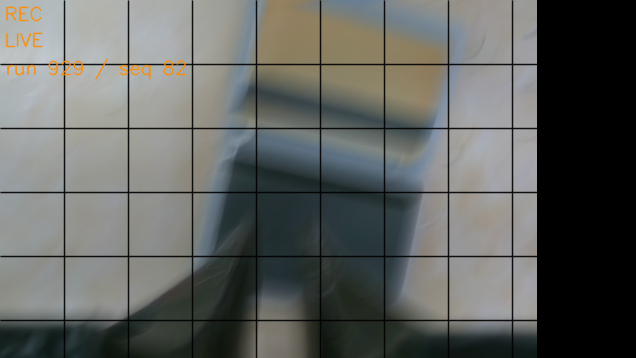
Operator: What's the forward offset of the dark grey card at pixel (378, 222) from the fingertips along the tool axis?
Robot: 1.6 inches.
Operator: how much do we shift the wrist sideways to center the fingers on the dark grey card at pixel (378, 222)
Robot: Right by 1.8 inches.
